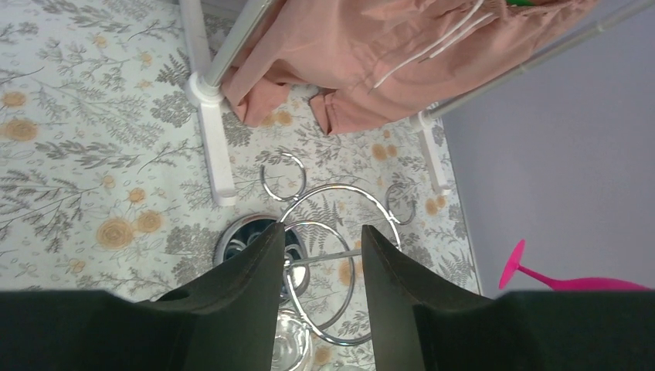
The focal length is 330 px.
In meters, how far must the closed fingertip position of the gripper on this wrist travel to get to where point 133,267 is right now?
0.375

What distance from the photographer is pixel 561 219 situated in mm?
710

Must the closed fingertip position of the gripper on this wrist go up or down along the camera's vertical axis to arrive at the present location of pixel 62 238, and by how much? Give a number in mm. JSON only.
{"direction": "down", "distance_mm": 40}

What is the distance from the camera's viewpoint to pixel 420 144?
2.599 feet

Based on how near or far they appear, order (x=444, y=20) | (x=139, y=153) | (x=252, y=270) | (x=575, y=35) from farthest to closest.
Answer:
(x=575, y=35)
(x=139, y=153)
(x=444, y=20)
(x=252, y=270)

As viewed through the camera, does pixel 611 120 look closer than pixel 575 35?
No

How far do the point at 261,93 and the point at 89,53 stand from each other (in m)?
0.237

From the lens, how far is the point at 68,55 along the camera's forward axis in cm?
43.5

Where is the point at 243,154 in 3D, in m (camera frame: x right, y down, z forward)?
(-0.139, -0.056, 0.539)

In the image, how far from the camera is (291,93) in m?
0.622

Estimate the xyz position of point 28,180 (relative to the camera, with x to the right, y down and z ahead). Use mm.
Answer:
(-350, -10, 383)

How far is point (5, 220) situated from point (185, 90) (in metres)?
0.270

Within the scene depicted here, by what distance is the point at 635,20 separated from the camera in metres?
0.609

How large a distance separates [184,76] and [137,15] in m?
0.110

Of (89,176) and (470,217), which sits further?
(470,217)

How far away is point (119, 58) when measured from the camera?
470 millimetres

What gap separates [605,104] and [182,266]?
2.668ft

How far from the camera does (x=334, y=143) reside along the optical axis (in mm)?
650

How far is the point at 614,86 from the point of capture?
0.633 m

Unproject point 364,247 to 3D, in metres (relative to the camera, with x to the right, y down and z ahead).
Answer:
(0.014, 0.024, 0.134)

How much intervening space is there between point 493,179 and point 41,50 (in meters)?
0.897

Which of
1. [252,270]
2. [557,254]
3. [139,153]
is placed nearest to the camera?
[252,270]

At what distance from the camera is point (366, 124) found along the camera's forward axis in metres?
0.683

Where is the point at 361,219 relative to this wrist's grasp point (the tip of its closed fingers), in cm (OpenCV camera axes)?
(6.4, 4.1, 49.1)

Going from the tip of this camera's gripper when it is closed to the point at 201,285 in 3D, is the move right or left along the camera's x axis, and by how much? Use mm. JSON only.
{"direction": "left", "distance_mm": 29}

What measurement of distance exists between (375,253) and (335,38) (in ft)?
1.220

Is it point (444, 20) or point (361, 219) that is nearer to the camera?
point (444, 20)
